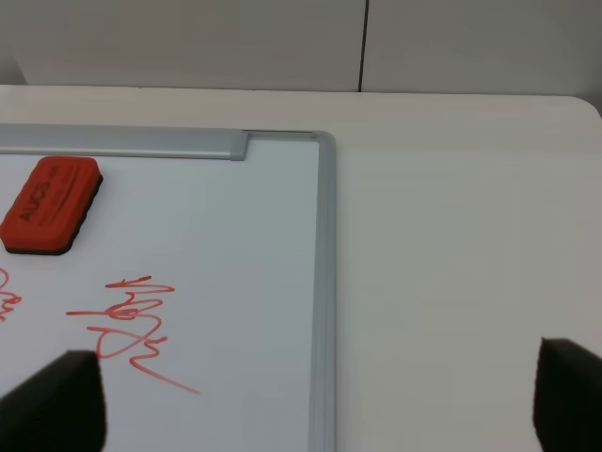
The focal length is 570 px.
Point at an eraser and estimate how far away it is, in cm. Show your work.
Pixel: (49, 204)
Opposite edges: (21, 190), (83, 221)
Apparent span = sqrt((83 - 21)^2 + (221 - 190)^2) = 69 px
True span ≈ 6.3 cm
Depth = focal length * true span / apparent span = 570 * 6.3 / 69 = 52.0 cm
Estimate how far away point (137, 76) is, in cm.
65.2
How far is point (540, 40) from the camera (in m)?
0.607
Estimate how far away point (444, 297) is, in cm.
45.6
